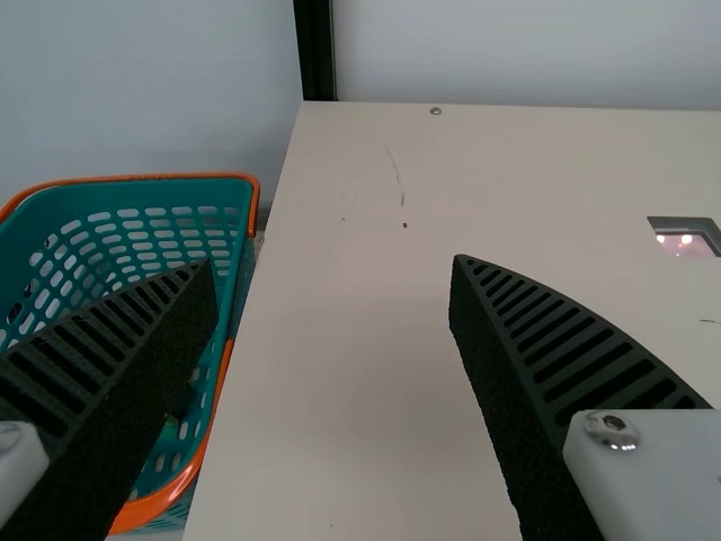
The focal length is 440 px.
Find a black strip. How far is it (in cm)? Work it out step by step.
Location: (317, 70)
Opposite edges: (299, 51), (332, 49)
Size in pixels = √((332 - 299)² + (51 - 49)²) = 33 px
True size ≈ 4.0 cm
Depth = focal length · true size / size in pixels = 440 · 4.0 / 33 = 53.3 cm
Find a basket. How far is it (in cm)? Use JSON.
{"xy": [81, 239], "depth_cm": 55.0}
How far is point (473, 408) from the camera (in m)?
0.295
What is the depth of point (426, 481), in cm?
26.5
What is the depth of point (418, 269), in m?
0.375
